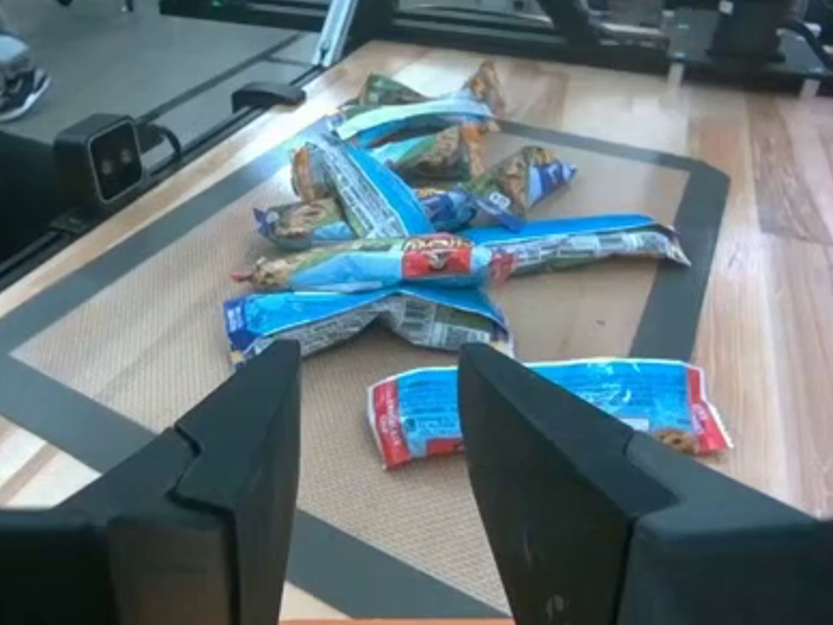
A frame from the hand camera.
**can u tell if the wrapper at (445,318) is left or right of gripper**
Right.

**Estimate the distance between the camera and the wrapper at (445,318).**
306 millimetres.

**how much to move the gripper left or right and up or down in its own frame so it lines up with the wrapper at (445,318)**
46 millimetres to the right, 83 millimetres down.

